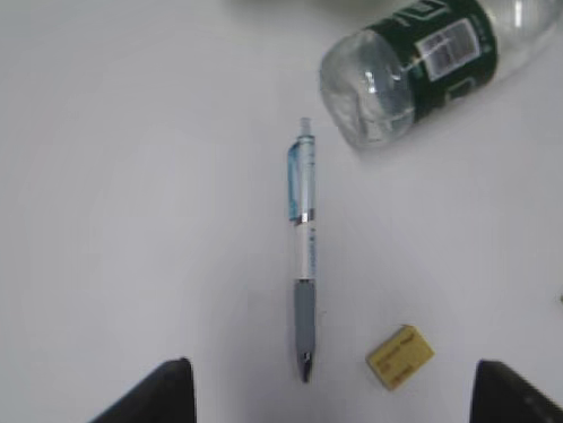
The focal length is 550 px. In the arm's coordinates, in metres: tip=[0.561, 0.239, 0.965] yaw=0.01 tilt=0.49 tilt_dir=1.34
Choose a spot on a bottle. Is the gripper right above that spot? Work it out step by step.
Bottle: at (414, 62)
Where the gripper would land: (283, 342)
Error right in the picture ≈ 0.060 m
Error up in the picture ≈ 0.140 m
Picture right, in the arm's axes = (cos(yaw), sin(yaw)) = (cos(0.01), sin(0.01)) = (1.000, 0.010)
Picture up, in the arm's axes = (-sin(yaw), cos(yaw)) = (-0.010, 1.000)
Move = error right × picture right + error up × picture up = 0.060 × (1.000, 0.010) + 0.140 × (-0.010, 1.000) = (0.059, 0.141) m
Goal = tip + move = (0.561, 0.239) + (0.059, 0.141) = (0.620, 0.380) m
Length of the move = √(0.059² + 0.141²) = 0.153 m
Lined up (within 0.02 m)? 0.153 ≥ 0.02, so no
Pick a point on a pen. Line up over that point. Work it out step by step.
Pen: at (301, 157)
Where the gripper would land: (283, 342)
Error right in the picture ≈ 0.009 m
Error up in the picture ≈ 0.104 m
Picture right, in the arm's axes = (cos(yaw), sin(yaw)) = (cos(0.01), sin(0.01)) = (1.000, 0.010)
Picture up, in the arm's axes = (-sin(yaw), cos(yaw)) = (-0.010, 1.000)
Move = error right × picture right + error up × picture up = 0.009 × (1.000, 0.010) + 0.104 × (-0.010, 1.000) = (0.008, 0.104) m
Goal = tip + move = (0.561, 0.239) + (0.008, 0.104) = (0.569, 0.343) m
Length of the move = √(0.008² + 0.104²) = 0.104 m
Lined up before moving (within 0.02 m)? 0.104 ≥ 0.02, so no
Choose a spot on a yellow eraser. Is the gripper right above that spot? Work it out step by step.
Yellow eraser: at (406, 351)
Where the gripper would land: (283, 342)
Error right in the picture ≈ 0.067 m
Error up in the picture ≈ -0.004 m
Picture right, in the arm's axes = (cos(yaw), sin(yaw)) = (cos(0.01), sin(0.01)) = (1.000, 0.010)
Picture up, in the arm's axes = (-sin(yaw), cos(yaw)) = (-0.010, 1.000)
Move = error right × picture right + error up × picture up = 0.067 × (1.000, 0.010) + (-0.004) × (-0.010, 1.000) = (0.067, -0.003) m
Goal = tip + move = (0.561, 0.239) + (0.067, -0.003) = (0.628, 0.236) m
Length of the move = √(0.067² + (-0.003)²) = 0.067 m
Lined up (within 0.02 m)? 0.067 ≥ 0.02, so no
